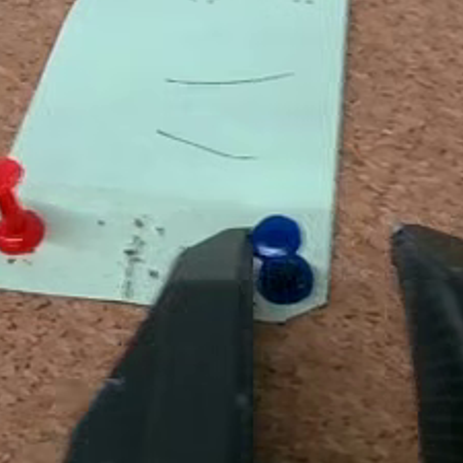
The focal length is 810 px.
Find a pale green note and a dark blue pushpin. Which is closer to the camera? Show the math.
Pale green note: at (202, 110), depth: about 13.3 cm
Dark blue pushpin: at (278, 262), depth: about 10.5 cm
Depths: 10.5 < 13.3
Answer: dark blue pushpin
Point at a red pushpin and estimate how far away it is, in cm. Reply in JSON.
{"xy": [9, 208], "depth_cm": 10.8}
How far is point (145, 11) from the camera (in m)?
0.150
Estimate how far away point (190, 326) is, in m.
0.078
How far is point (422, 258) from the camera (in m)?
0.092
